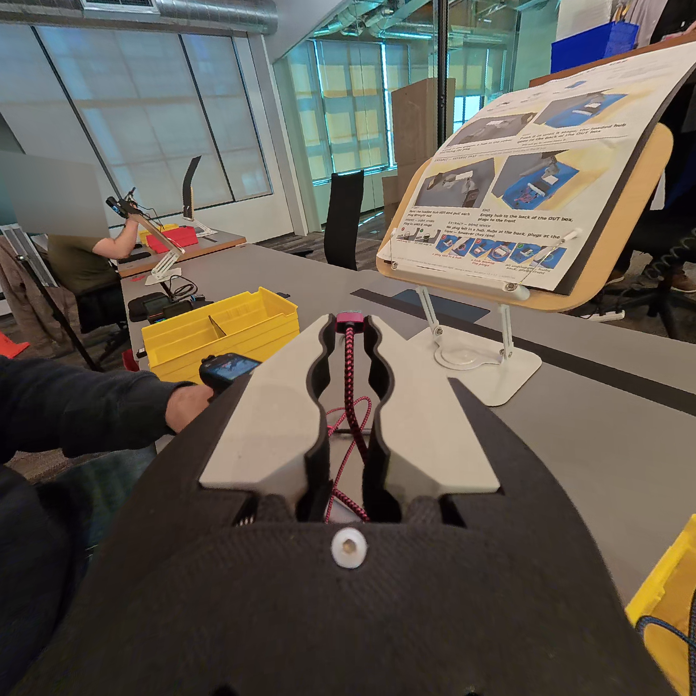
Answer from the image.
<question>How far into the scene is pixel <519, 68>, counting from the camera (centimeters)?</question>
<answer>438.3</answer>
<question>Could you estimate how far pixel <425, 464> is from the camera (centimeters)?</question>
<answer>6.8</answer>
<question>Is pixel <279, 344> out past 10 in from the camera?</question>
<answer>Yes.</answer>
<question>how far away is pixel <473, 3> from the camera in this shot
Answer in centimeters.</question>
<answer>399.8</answer>
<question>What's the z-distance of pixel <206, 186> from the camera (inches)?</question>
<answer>182.8</answer>
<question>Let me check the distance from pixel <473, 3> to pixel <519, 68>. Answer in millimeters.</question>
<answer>1078</answer>
